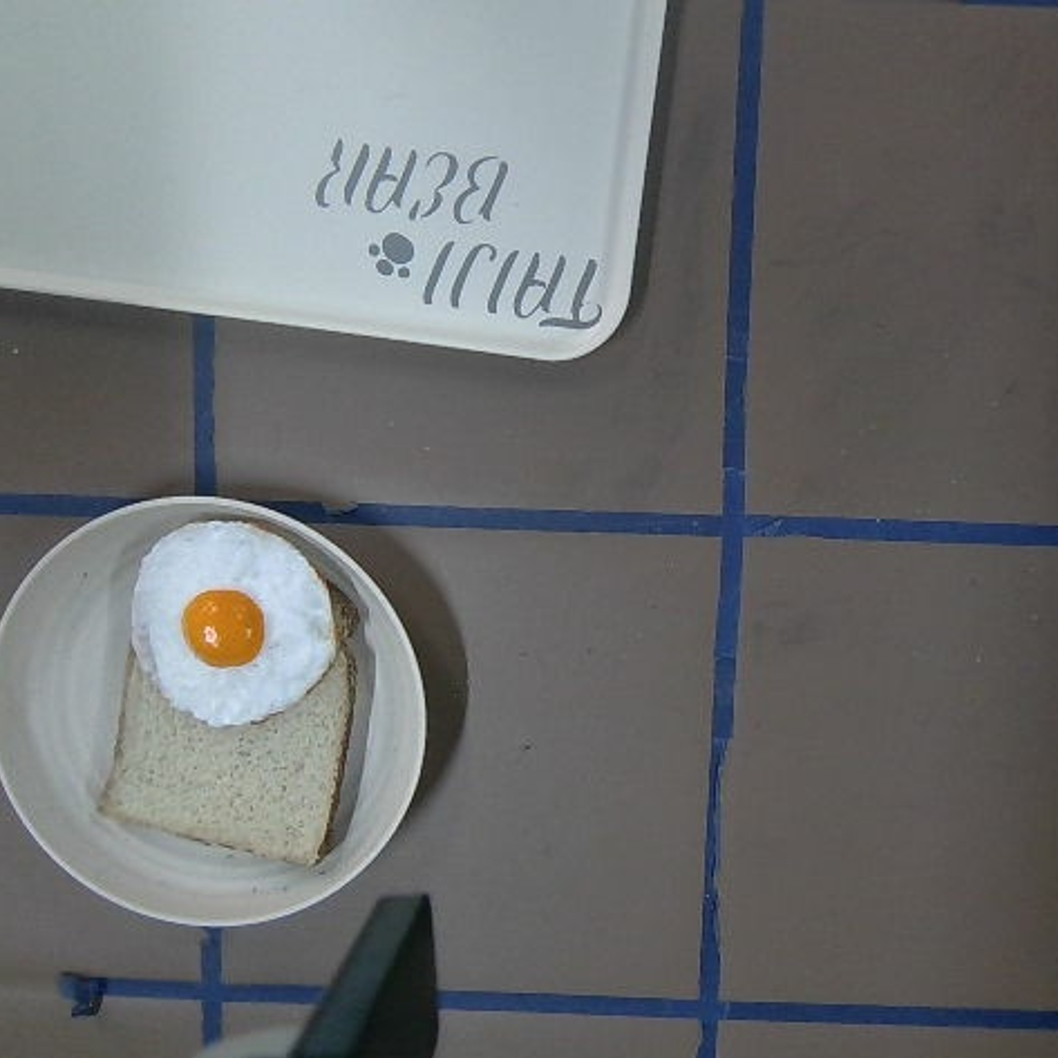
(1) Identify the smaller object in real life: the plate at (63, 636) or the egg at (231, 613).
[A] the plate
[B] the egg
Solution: [B]
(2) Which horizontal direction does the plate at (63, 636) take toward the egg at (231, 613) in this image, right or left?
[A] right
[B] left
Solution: [A]
